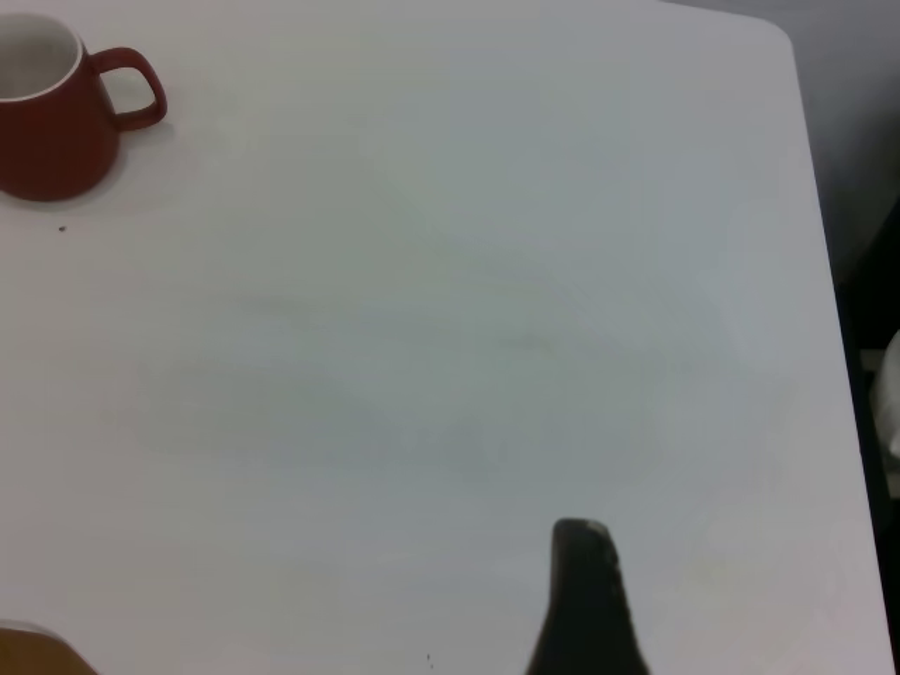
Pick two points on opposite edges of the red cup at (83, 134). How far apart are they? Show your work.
Actual size ≈ 9.2 cm
Edges: (83, 42), (83, 193)
Size in pixels = 193 - 42 = 151 px
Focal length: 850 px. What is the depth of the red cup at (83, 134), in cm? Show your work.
Depth = focal length × actual size / size in pixels = 850 × 9.2 / 151 = 51.8 cm
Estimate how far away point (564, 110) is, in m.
0.631
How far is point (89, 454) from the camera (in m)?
0.468
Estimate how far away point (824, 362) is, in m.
0.543
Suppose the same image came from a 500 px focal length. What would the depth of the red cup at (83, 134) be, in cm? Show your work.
Depth = focal length × actual size / size in pixels = 500 × 9.2 / 151 = 30.5 cm
